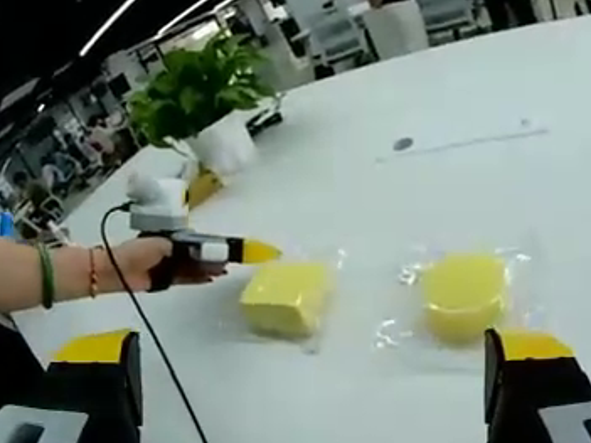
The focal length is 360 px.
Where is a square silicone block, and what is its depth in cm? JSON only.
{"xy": [287, 297], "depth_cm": 34.7}
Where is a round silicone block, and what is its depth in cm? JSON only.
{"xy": [463, 292], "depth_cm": 26.0}
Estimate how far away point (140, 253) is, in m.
0.367
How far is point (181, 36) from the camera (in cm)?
507.5
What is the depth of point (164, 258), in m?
0.381
